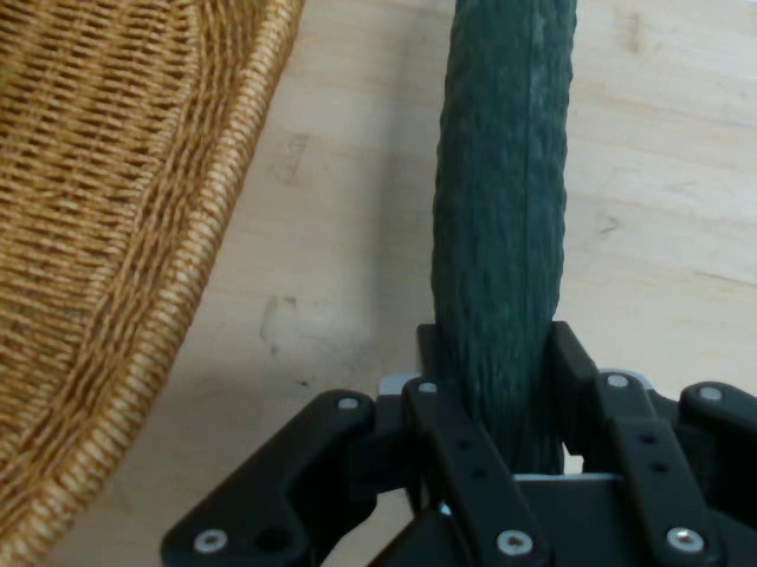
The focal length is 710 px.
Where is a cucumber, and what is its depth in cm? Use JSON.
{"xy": [503, 226], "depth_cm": 18.1}
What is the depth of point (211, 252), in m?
0.18
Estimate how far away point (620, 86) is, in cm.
30.3
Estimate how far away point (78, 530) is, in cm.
22.2
